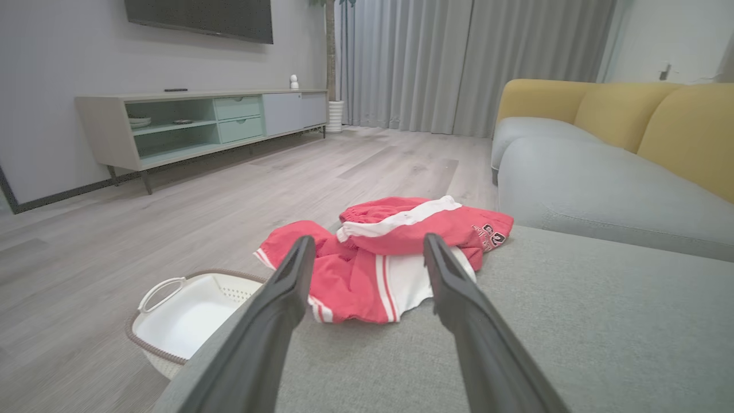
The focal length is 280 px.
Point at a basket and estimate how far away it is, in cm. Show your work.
Location: (169, 328)
Endpoints: (143, 352), (222, 269)
Apparent size = √((222 - 143)² + (352 - 269)²) = 115 px
Physical size ≈ 23.8 cm
Distance = focal length × physical size / apparent size = 280 × 23.8 / 115 = 57.9 cm
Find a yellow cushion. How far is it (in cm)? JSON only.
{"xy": [617, 106], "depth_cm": 160.0}
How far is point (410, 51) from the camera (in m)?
3.509
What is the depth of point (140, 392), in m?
0.572
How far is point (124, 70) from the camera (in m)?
1.565
